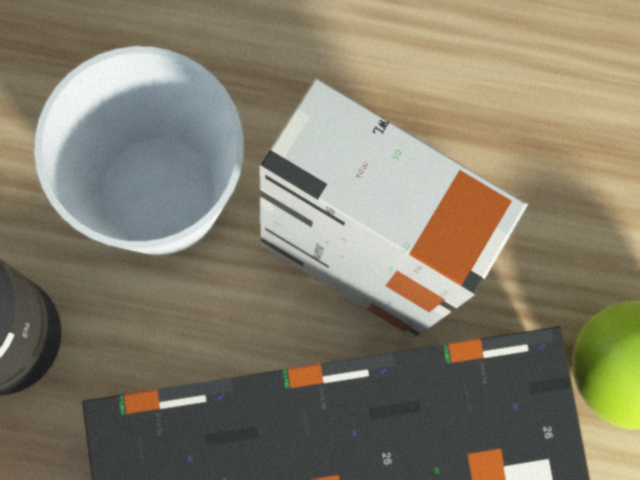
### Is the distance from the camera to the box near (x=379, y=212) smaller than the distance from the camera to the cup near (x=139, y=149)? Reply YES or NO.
YES.

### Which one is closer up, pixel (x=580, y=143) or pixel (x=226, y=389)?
Pixel (x=226, y=389).

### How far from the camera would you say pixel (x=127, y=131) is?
23.3 inches.

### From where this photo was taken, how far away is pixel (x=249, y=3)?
24.8 inches.

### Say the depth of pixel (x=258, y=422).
20.8 inches.

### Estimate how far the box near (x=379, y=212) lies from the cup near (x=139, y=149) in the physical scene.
8.4 inches.

